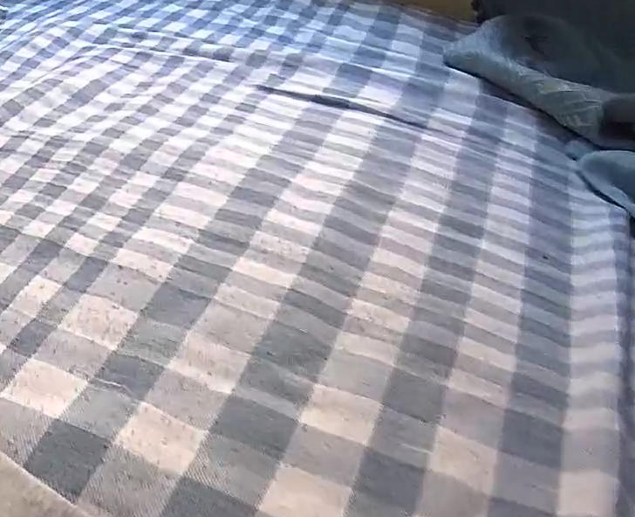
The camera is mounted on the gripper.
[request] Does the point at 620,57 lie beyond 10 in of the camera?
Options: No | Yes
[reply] Yes
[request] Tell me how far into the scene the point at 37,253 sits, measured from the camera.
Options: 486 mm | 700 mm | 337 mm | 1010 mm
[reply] 337 mm
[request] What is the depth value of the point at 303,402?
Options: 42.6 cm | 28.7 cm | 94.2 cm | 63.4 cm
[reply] 28.7 cm
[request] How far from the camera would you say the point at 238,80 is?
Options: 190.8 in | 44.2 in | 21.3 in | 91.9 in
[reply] 21.3 in
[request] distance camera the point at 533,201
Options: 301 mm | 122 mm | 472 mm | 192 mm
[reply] 472 mm
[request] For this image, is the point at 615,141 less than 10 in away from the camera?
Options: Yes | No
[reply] No
